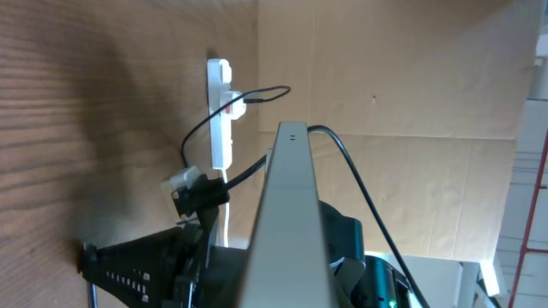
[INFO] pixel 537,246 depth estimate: 282.8cm.
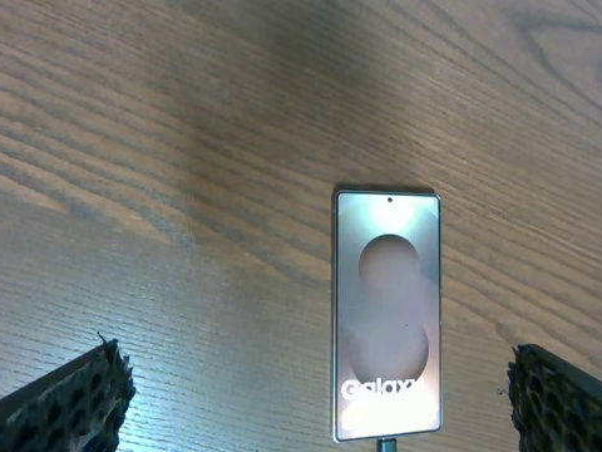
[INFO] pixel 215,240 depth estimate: 25.3cm.
